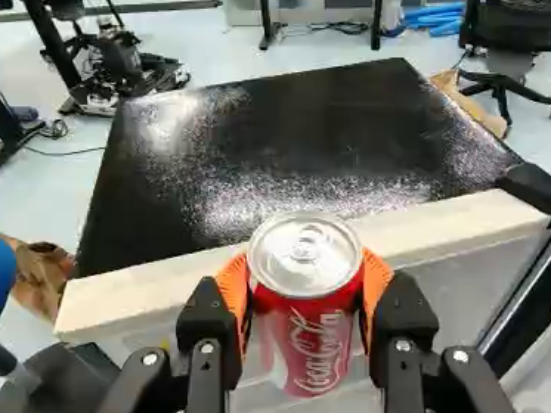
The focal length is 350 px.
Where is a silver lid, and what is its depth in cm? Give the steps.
Position in the image: (306, 254)
Edge pixels: (247, 255), (361, 255)
Size in the image = 361 - 247 = 114 px
True size ≈ 5.5 cm
Depth = focal length · true size / size in the image = 350 · 5.5 / 114 = 16.9 cm
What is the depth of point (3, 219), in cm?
152.7
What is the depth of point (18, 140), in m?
1.873
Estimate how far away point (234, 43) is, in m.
2.892
